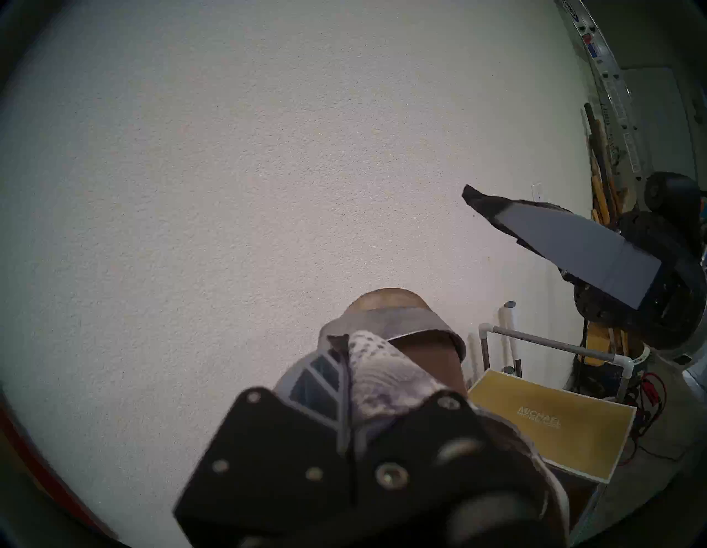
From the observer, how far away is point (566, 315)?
0.994m

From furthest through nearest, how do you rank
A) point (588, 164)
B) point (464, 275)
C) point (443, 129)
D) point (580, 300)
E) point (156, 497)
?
1. point (588, 164)
2. point (464, 275)
3. point (443, 129)
4. point (156, 497)
5. point (580, 300)

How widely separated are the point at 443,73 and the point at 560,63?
98.9cm

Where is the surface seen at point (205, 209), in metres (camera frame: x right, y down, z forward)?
(-0.156, -0.067, 0.274)

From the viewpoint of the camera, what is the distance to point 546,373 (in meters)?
0.865

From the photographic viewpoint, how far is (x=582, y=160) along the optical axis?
3.376 feet

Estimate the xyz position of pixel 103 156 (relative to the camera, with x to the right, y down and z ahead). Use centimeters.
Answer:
(-24.0, -11.2, 21.3)

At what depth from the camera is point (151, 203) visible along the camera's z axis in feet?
0.804

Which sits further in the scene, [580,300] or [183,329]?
[183,329]

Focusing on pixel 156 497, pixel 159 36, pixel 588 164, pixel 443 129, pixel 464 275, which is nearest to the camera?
pixel 159 36

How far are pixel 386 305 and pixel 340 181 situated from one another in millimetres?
239

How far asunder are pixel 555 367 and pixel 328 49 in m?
1.217

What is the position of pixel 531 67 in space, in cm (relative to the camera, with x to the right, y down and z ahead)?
(56.9, -64.9, 69.9)

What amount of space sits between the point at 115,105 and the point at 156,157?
0.072 meters

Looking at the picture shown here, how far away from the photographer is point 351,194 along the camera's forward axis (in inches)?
14.75

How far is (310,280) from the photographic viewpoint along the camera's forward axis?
35.2 centimetres

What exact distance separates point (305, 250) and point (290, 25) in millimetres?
299

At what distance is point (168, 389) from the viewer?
265 mm

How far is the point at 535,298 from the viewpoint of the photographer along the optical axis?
30.27 inches

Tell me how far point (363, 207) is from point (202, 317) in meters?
0.253

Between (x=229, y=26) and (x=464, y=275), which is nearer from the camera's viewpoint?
(x=229, y=26)

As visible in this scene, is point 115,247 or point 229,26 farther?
point 229,26

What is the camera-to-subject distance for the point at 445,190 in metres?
0.487
